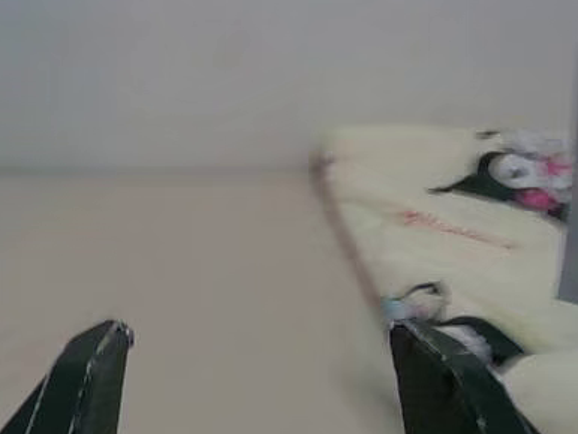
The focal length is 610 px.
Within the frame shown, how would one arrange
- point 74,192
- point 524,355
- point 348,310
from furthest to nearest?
point 74,192 → point 348,310 → point 524,355

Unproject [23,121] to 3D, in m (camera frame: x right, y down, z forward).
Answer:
(-0.398, -0.143, 0.882)

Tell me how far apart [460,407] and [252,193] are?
84.7cm

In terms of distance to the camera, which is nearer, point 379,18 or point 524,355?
point 524,355

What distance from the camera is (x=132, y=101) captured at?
2.956ft

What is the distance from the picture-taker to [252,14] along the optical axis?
0.883 metres

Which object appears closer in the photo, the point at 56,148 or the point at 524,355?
the point at 524,355

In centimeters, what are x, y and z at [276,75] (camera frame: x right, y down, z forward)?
(-2.1, -21.2, 92.9)

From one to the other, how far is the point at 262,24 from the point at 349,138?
21.7cm

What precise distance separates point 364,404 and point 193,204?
407 mm

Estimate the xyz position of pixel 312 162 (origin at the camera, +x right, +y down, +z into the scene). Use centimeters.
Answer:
(3.6, -8.8, 100.6)

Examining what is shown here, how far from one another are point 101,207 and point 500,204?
1.826 ft

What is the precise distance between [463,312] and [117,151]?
0.567 metres

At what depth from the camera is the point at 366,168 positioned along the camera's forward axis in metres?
0.917

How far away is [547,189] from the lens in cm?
91.8

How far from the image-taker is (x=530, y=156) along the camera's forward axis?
0.967m

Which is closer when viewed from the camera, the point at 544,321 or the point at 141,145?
the point at 544,321

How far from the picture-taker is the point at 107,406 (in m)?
0.092

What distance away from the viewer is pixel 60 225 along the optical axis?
79.8 centimetres

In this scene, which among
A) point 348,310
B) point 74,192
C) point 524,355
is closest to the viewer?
point 524,355

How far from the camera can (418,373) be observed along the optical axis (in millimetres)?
103

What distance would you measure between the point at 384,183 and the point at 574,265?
1.784 feet

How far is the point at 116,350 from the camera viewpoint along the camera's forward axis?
100 mm
